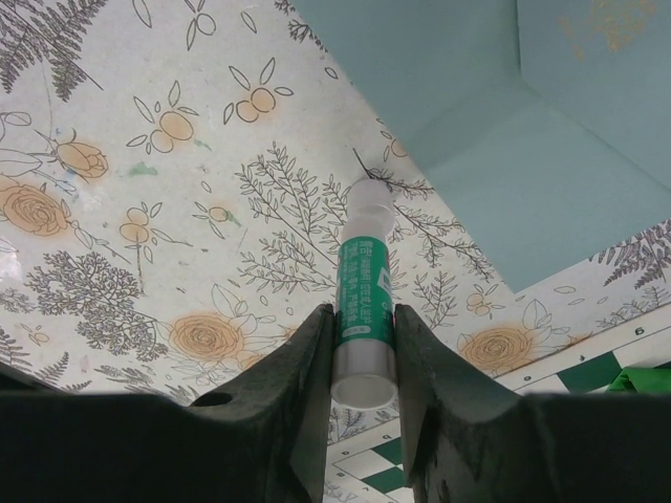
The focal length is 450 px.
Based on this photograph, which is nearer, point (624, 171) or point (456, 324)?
point (624, 171)

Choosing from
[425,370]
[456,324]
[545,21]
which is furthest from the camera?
[456,324]

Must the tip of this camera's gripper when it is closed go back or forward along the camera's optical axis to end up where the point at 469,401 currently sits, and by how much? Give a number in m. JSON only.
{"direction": "back", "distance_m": 0.080}

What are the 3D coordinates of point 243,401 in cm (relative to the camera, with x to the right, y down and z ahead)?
(-1.4, 2.3, 7.1)

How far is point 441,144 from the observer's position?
0.19 metres

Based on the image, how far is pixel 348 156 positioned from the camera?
0.19 metres

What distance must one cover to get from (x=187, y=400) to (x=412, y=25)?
0.858ft

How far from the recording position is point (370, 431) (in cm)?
32.9

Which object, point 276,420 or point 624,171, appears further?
point 624,171

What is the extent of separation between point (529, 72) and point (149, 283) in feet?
0.66

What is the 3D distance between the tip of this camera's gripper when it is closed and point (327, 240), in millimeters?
76

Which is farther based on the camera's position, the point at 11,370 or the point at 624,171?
the point at 11,370

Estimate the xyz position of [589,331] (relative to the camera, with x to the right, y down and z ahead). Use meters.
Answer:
(0.153, 0.048, 0.262)

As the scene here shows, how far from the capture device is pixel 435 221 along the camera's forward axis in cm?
21.2

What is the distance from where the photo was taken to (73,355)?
0.28m

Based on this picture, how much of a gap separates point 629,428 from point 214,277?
0.722 feet

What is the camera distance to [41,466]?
0.03 metres

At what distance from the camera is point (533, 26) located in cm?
15.7

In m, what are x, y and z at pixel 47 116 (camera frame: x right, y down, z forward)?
(-0.111, -0.052, 0.183)

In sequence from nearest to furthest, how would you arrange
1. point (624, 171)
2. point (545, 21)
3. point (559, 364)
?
point (545, 21) → point (624, 171) → point (559, 364)

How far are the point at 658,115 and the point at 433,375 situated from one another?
0.17m

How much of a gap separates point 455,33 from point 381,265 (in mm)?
87

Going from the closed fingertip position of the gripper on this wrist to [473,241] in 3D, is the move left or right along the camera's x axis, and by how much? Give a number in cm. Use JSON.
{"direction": "right", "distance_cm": 5.8}

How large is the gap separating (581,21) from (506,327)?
0.16 meters

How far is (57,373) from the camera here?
0.29 m

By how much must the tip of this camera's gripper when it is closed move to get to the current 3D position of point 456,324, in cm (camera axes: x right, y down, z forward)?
(6.0, 2.2, 10.8)

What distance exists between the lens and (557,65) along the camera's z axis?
165 mm
